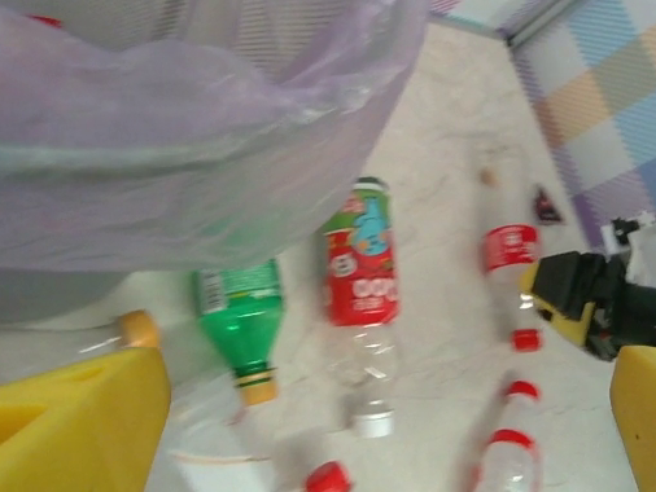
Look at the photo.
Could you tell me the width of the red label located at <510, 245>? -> 5.8 cm
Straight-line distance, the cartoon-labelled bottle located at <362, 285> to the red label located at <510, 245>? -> 21.5 cm
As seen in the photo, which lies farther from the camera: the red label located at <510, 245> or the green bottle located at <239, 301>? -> the red label
